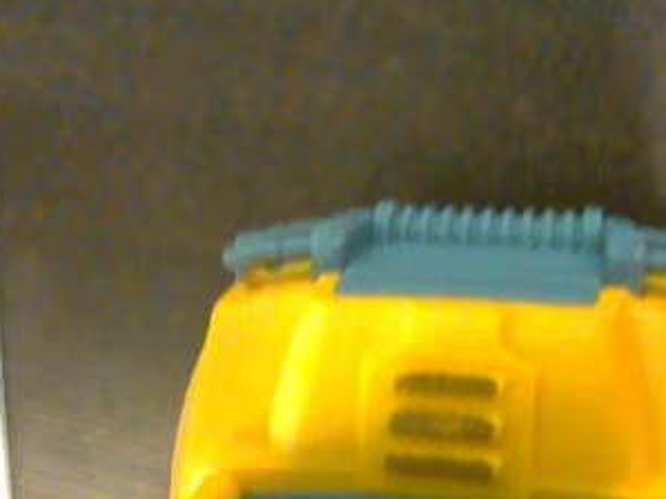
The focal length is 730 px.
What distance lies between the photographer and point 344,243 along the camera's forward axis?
0.230 ft

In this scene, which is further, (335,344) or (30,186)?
(30,186)

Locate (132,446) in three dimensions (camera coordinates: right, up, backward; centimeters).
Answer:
(-3.3, -3.3, -12.6)

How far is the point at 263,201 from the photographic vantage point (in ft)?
0.36

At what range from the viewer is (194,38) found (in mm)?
111

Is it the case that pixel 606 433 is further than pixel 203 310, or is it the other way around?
pixel 203 310

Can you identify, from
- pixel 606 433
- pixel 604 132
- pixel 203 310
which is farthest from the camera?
pixel 203 310

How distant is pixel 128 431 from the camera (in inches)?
4.95

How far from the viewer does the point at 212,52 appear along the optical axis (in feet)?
0.36

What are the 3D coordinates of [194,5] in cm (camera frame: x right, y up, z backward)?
(-1.9, 3.5, -11.0)

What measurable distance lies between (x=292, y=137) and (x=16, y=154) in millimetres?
47

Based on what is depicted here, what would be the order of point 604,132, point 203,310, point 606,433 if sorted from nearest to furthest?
point 606,433, point 604,132, point 203,310

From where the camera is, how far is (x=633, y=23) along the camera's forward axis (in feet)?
0.29

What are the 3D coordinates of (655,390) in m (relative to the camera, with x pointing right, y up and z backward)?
(0.029, -0.013, -0.061)

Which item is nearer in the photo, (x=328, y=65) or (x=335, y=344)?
(x=335, y=344)

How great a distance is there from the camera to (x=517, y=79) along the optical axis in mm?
95

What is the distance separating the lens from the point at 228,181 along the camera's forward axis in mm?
112

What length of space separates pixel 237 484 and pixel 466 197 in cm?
5.3

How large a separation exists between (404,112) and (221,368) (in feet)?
0.16

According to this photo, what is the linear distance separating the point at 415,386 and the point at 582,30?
57mm

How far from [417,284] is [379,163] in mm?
41

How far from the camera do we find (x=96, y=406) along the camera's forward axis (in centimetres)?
12.7

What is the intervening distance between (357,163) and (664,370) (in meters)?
0.06
